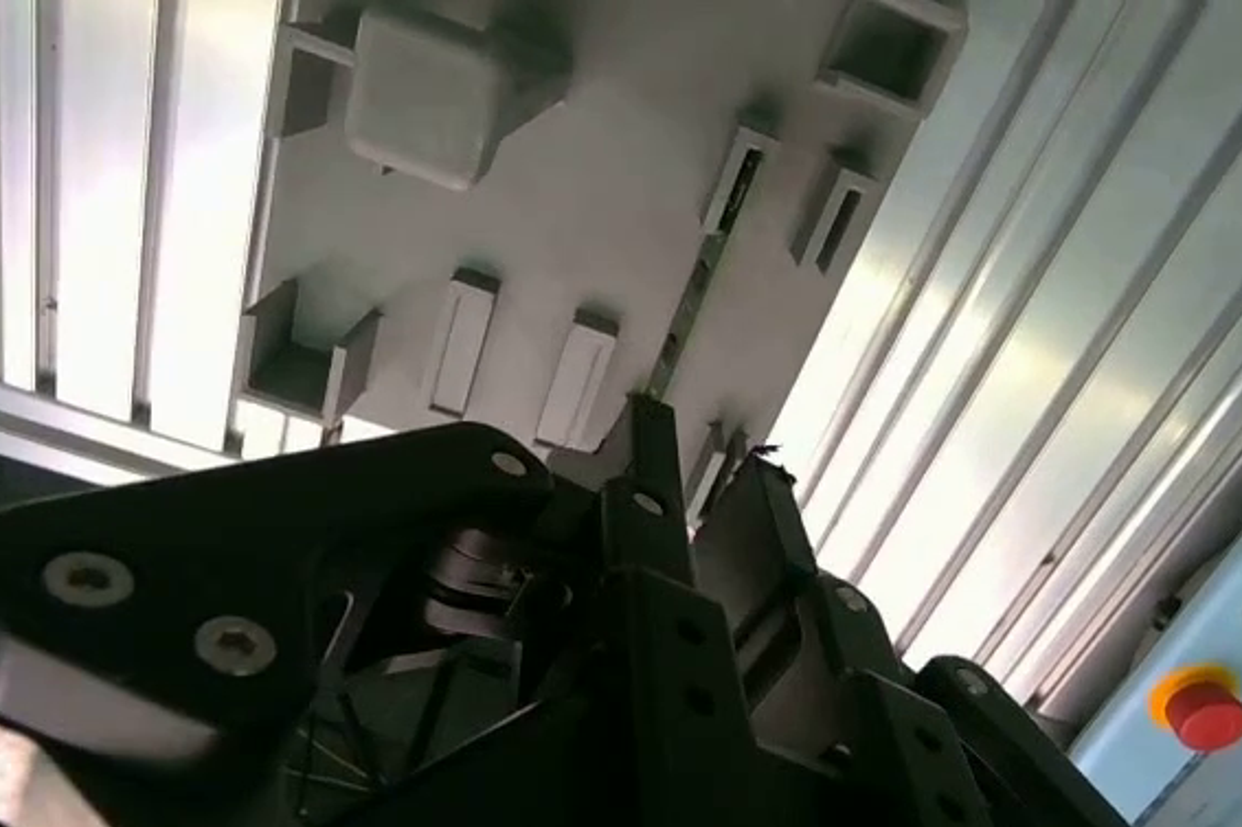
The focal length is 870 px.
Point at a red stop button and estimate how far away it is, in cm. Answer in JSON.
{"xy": [1205, 714], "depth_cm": 35.5}
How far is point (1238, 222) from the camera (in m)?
0.313
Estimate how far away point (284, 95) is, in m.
0.261
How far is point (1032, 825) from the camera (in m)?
0.101
